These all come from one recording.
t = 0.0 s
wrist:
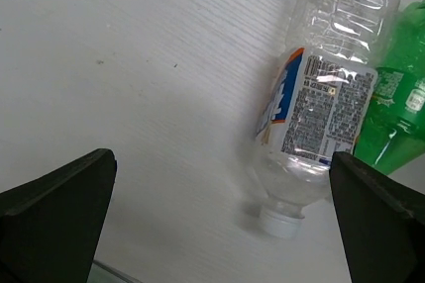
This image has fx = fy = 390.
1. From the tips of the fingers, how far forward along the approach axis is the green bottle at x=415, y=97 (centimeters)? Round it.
10 cm
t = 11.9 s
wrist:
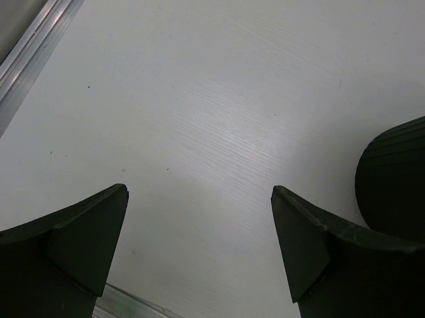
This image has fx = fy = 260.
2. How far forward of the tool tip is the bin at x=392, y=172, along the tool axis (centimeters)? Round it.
10 cm
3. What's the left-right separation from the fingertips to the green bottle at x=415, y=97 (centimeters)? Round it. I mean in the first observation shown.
right: 13 cm
